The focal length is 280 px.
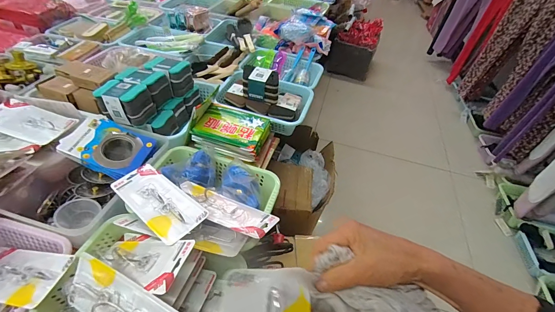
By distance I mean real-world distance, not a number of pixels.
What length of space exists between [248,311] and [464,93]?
93.93 inches

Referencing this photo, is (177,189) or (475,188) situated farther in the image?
(475,188)

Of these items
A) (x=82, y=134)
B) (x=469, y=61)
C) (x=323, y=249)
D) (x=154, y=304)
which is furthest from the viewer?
(x=469, y=61)

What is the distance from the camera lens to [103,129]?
71.1 centimetres

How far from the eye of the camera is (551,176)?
1178 mm

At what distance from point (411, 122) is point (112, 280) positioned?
75.65 inches

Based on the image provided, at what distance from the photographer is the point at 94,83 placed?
2.712 ft

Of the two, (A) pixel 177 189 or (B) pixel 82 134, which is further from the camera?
(B) pixel 82 134

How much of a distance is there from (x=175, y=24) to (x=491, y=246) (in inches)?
71.08

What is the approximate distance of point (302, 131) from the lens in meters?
1.17

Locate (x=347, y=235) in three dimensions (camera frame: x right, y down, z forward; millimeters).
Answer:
(74, 85, 296)

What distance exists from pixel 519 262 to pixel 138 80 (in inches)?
66.84

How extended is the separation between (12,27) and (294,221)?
1.42m

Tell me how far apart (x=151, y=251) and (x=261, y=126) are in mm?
441

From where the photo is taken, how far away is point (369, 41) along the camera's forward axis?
2.27 meters

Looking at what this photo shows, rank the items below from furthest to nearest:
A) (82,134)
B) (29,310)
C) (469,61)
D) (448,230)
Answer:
1. (469,61)
2. (448,230)
3. (82,134)
4. (29,310)

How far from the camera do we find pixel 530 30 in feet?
5.30

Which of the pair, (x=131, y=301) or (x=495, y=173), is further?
(x=495, y=173)

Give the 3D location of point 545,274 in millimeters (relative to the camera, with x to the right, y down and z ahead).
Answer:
(1055, 465, 1091)

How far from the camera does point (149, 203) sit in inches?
21.43

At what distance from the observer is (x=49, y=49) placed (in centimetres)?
101.9

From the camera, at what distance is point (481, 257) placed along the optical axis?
1220 millimetres

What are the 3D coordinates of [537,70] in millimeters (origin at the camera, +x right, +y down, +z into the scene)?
(1410, -464, 1503)
